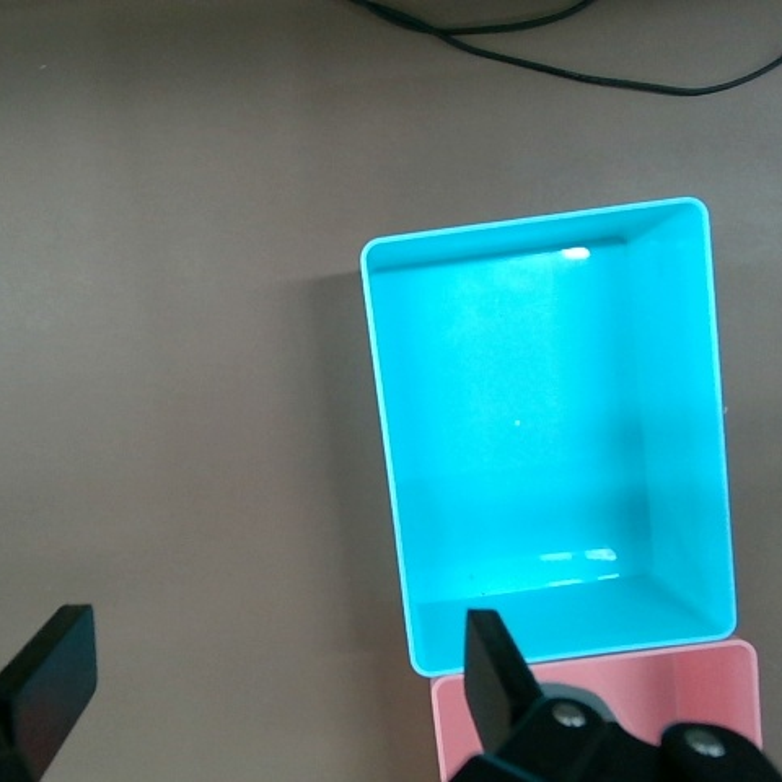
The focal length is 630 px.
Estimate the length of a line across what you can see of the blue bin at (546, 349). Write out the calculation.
Actual size ≈ 25.3 cm
Opposite edges: (387, 458), (721, 416)
Apparent size = sqrt((721 - 387)^2 + (458 - 416)^2) = 337 px
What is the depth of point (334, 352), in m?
0.540
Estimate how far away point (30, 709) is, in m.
0.116
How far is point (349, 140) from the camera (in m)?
0.525
